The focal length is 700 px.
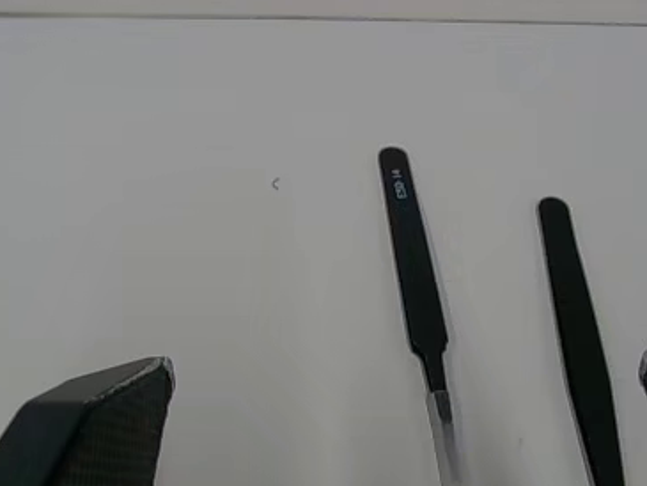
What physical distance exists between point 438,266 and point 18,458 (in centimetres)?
14.1

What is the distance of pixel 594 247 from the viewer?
198mm

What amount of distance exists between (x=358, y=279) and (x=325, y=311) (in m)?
0.014

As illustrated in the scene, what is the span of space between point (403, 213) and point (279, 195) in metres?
0.037

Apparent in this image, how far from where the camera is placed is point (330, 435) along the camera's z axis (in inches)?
6.17

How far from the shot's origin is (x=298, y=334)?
17.6 centimetres

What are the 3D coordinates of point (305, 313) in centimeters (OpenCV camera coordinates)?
(-0.5, 1.8, 18.0)

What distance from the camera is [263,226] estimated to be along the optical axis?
0.660 ft

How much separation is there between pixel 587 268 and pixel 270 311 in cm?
8.9

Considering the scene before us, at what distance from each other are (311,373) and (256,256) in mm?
41

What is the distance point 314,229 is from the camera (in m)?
0.201

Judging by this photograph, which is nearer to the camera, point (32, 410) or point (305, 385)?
point (32, 410)

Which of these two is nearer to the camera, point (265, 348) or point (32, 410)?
point (32, 410)

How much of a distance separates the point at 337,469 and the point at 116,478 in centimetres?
8.2

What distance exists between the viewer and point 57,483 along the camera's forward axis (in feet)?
0.208

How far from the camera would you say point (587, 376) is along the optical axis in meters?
0.163

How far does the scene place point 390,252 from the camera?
0.640 ft

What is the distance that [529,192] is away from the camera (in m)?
0.213

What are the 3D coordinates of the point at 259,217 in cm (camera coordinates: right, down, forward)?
(-1.8, -0.7, 20.4)

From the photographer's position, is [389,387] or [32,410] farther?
[389,387]

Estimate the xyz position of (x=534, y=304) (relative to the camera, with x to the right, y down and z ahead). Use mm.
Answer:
(56, 16, 184)
